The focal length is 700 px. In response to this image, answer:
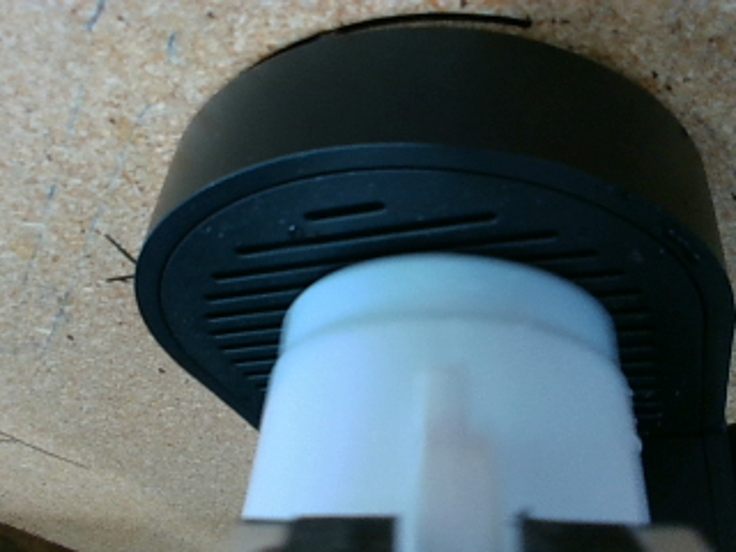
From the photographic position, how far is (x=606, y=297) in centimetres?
12.7

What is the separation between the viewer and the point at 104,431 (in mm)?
295

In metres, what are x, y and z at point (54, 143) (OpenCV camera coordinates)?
(-0.070, -0.028, 0.152)

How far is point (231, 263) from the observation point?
0.425 feet

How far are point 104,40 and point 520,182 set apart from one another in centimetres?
8.0

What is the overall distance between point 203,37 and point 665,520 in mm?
142

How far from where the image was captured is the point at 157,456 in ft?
1.034

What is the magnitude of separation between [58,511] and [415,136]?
402 mm

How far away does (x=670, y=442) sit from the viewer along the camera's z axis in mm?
169

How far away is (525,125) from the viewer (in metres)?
0.103

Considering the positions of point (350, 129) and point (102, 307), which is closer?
point (350, 129)

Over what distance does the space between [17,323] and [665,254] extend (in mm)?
194

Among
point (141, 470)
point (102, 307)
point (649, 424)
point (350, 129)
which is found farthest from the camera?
point (141, 470)

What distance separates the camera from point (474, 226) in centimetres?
11.4

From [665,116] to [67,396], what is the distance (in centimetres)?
23.4

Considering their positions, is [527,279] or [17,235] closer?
[527,279]

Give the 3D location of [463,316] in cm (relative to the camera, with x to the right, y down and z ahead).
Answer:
(1.4, 0.7, 11.8)

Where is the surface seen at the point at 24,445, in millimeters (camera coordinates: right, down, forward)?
(-160, 77, 319)

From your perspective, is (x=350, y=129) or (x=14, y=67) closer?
(x=350, y=129)

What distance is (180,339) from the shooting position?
0.155m

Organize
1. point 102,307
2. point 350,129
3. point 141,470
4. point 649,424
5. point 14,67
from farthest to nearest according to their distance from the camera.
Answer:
point 141,470 → point 102,307 → point 649,424 → point 14,67 → point 350,129

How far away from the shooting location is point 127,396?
10.33 inches

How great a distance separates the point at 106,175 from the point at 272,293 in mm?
52
